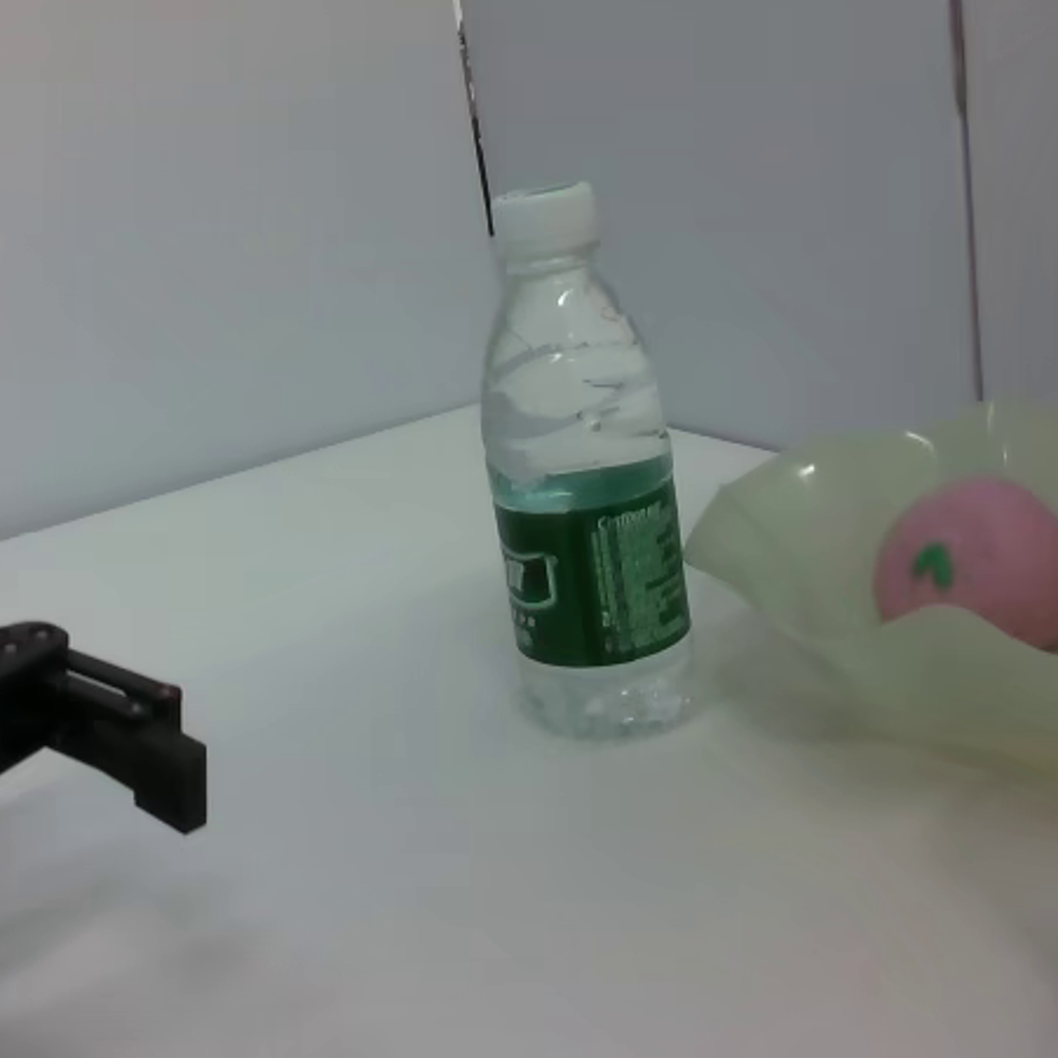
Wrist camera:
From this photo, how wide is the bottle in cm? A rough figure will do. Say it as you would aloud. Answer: Six centimetres.
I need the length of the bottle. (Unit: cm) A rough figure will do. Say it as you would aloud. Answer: Eighteen centimetres.
